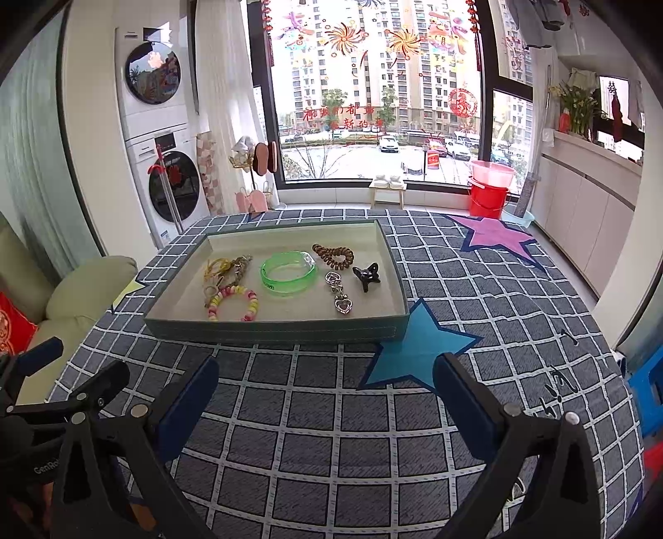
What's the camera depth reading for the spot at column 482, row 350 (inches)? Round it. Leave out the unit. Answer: 8
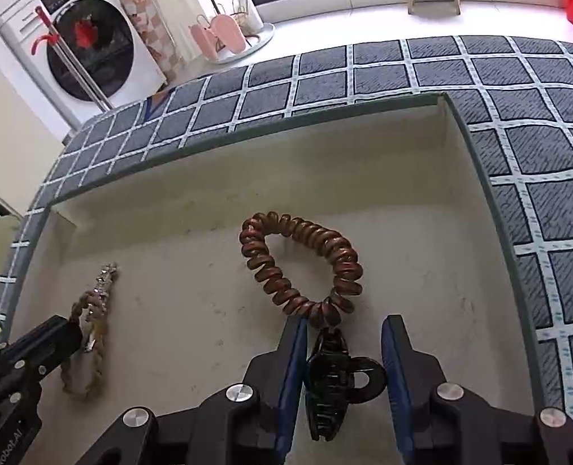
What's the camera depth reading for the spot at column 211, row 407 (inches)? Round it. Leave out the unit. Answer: 3
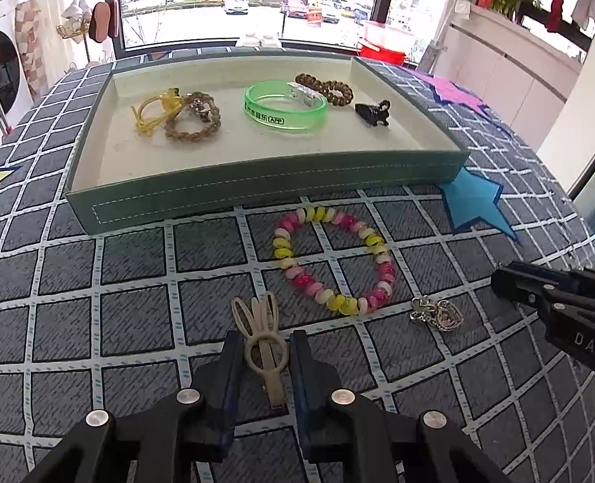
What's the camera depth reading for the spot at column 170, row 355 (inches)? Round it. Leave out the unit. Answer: 5
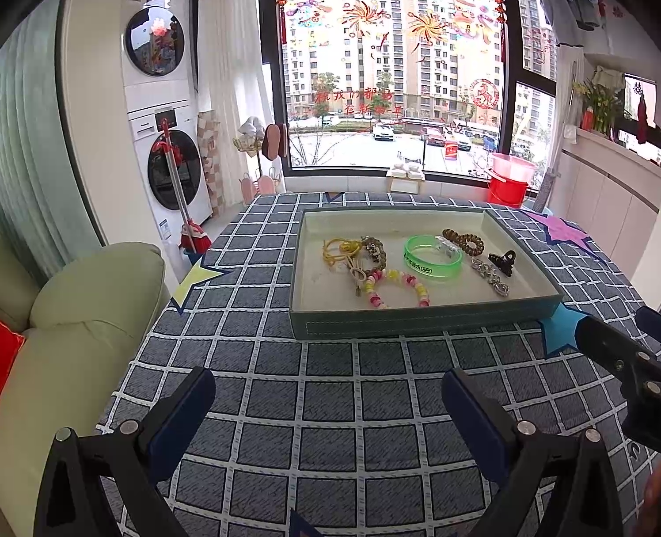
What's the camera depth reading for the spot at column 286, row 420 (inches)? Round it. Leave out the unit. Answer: 7
